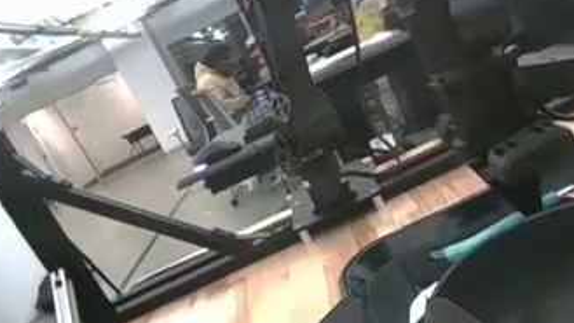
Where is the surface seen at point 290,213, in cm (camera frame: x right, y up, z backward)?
(0.7, -7.6, -82.1)

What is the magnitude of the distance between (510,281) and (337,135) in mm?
444

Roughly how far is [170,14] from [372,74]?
3103mm

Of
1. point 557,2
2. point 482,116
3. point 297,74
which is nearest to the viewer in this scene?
point 557,2

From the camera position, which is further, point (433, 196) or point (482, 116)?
point (433, 196)

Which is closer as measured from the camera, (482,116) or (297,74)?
(482,116)

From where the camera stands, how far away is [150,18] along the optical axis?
4.175 meters

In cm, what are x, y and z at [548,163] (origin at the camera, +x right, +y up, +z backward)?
(18.4, -0.1, -38.8)

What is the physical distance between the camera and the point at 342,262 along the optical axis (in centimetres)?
62.6

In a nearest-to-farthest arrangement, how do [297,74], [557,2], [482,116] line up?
[557,2], [482,116], [297,74]

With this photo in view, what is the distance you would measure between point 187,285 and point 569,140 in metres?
0.533

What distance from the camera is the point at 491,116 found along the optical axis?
43.8 centimetres

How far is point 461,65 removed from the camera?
1.416 feet

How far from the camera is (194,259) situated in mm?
817

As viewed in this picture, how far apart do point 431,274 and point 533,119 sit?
0.161 m

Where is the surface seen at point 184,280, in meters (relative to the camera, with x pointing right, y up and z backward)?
(-0.136, -0.160, -0.766)

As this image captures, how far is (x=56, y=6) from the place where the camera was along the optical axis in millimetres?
4168

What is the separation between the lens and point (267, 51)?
67.7 cm

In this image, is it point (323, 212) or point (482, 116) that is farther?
point (323, 212)

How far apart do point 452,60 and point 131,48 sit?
402.0cm

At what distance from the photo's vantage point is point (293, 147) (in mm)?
736

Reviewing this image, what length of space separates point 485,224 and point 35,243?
0.550m

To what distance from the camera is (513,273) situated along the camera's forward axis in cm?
31.8
